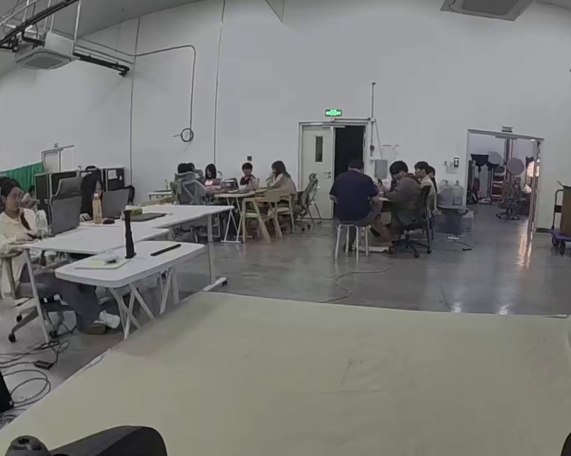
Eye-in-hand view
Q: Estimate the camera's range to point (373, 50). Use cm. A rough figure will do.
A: 651 cm from the camera.
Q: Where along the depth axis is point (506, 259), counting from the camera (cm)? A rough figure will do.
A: About 416 cm.
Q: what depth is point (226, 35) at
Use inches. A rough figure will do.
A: The camera is 287 in from point (226, 35).
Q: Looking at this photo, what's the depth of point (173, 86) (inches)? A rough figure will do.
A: 310 in, roughly.
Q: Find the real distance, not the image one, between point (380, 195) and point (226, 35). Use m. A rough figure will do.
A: approx 5.52 m
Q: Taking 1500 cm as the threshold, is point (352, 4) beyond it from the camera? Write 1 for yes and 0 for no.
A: 0
